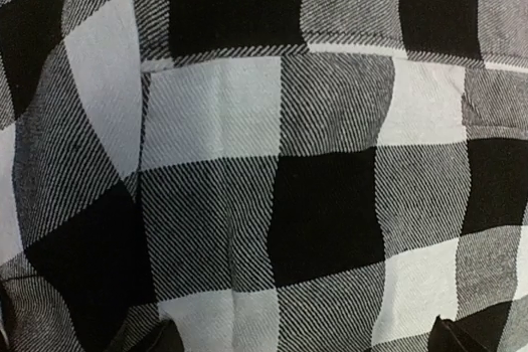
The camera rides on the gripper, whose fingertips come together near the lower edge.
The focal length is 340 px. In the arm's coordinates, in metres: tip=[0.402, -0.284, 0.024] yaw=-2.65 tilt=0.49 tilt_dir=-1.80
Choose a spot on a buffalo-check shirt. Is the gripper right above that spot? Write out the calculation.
Buffalo-check shirt: pixel (299, 140)
Going straight down, the gripper lands at: (292, 324)
Error right in the picture ≈ 0.004 m
Error up in the picture ≈ 0.061 m
Picture right, in the arm's axes = (cos(yaw), sin(yaw)) = (cos(-2.65), sin(-2.65)) = (-0.882, -0.472)
Picture up, in the arm's axes = (-sin(yaw), cos(yaw)) = (0.472, -0.882)
Move = error right × picture right + error up × picture up = 0.004 × (-0.882, -0.472) + 0.061 × (0.472, -0.882) = (0.025, -0.056) m
Goal = tip + move = (0.402, -0.284) + (0.025, -0.056) = (0.427, -0.340) m
Length of the move = √(0.025² + (-0.056)²) = 0.061 m
Lined up (within 0.02 m)? 0.061 ≥ 0.02, so no
